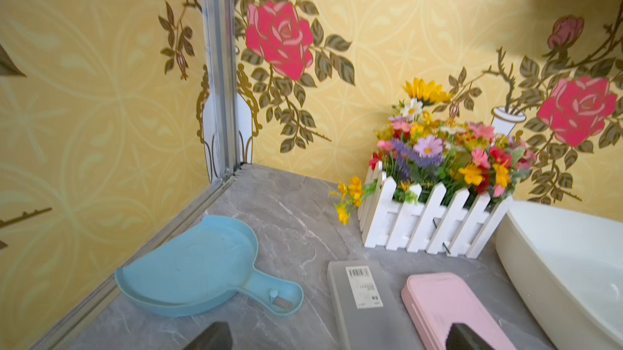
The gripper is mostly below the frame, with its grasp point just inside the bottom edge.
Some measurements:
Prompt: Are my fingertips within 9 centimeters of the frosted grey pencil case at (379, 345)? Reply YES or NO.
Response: NO

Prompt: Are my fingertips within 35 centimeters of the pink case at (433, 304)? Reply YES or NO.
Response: YES

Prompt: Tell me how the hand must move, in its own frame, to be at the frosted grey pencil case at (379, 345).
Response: right 4.5 centimeters / down 14.3 centimeters / forward 9.1 centimeters

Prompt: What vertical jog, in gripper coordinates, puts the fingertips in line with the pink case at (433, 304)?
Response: down 14.2 centimeters

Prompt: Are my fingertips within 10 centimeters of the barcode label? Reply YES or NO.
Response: NO

